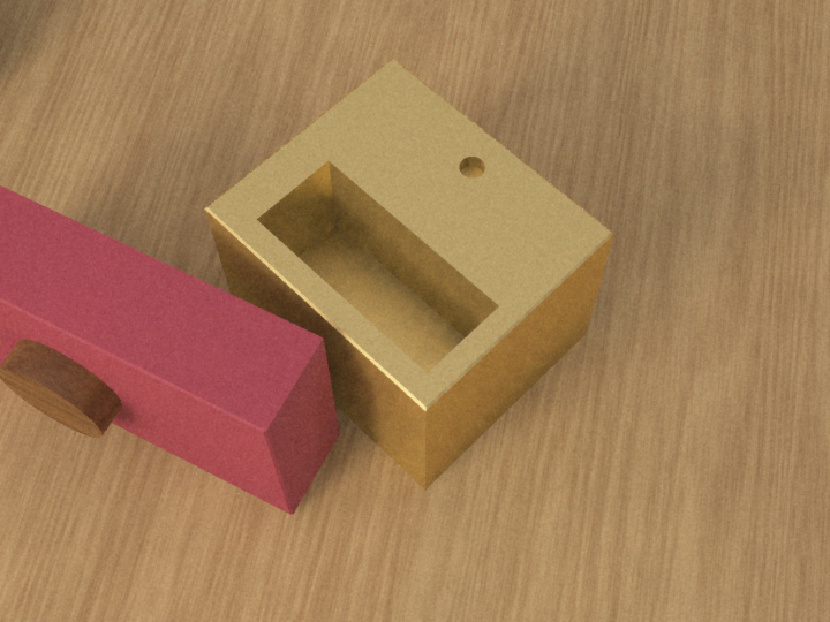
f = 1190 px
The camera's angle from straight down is 27°.
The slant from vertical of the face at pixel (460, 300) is 0°.
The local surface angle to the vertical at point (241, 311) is 90°.
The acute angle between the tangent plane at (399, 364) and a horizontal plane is 0°.
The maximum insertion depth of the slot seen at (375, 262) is 2.6 cm.
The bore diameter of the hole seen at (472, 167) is 0.5 cm.
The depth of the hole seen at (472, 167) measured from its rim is 0.4 cm.
